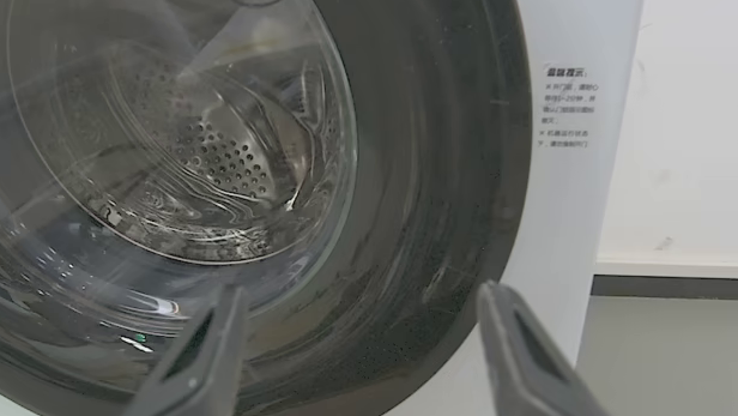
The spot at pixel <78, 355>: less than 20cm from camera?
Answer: No.
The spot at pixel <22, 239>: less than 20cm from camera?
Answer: No.
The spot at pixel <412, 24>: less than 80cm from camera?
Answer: Yes.
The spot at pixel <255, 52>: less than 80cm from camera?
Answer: Yes.
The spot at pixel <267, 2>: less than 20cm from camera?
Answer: No.
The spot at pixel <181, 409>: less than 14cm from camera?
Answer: Yes.
